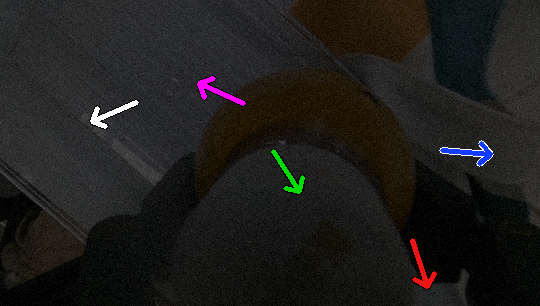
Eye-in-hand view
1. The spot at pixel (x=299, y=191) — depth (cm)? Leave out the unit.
5.4
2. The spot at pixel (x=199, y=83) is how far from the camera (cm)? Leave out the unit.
20.3
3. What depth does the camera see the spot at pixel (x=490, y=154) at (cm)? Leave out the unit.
9.4
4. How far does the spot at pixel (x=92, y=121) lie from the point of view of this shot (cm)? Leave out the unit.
22.3
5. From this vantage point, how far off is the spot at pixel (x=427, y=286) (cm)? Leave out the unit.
21.1
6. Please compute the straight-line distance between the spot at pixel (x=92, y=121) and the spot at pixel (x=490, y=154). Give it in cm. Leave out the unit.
25.5
